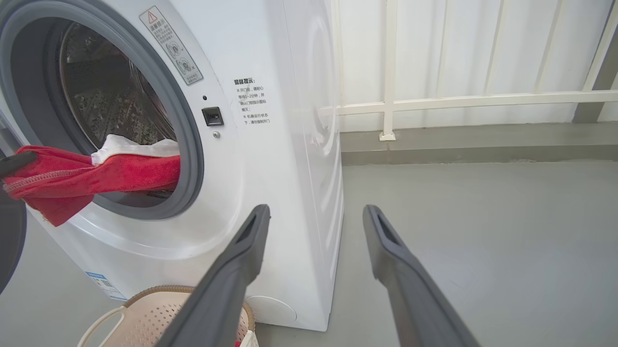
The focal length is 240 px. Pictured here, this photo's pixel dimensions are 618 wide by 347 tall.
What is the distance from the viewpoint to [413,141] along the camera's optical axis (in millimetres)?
1110

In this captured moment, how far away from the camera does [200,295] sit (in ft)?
0.217

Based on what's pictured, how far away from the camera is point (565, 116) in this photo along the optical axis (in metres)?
1.078

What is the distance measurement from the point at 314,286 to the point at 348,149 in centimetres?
82.9

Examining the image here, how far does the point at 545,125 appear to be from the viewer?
107.9 cm

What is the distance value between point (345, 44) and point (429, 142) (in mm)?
581

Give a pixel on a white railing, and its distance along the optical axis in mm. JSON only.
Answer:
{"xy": [434, 101], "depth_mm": 1053}

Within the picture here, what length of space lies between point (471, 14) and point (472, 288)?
3.383 ft

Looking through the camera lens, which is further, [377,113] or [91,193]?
[377,113]

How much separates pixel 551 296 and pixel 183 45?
824mm

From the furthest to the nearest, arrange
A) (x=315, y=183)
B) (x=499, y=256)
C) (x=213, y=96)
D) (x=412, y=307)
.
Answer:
(x=499, y=256) > (x=315, y=183) > (x=213, y=96) > (x=412, y=307)

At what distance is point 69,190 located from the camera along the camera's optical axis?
262mm

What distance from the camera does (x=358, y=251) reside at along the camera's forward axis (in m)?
0.696

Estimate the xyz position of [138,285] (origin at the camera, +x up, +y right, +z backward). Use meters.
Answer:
(-0.217, -0.394, -0.544)

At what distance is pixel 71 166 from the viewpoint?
0.917ft

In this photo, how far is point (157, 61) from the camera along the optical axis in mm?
266

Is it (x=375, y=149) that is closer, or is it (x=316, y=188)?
(x=316, y=188)

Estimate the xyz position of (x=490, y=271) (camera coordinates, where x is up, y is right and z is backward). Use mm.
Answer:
(-198, 459, -579)
